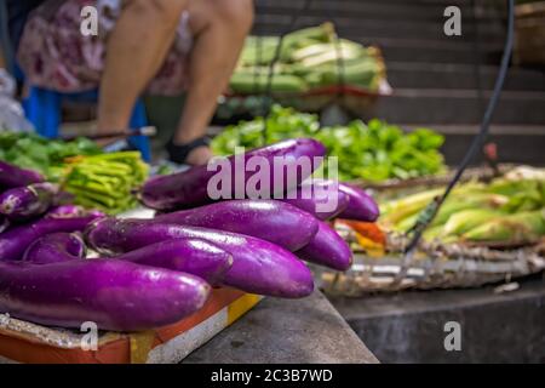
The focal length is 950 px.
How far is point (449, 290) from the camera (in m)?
1.227
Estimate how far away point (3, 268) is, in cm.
92.1
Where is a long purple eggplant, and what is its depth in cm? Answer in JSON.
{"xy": [244, 250], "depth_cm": 91.5}
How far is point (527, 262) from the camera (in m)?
1.230
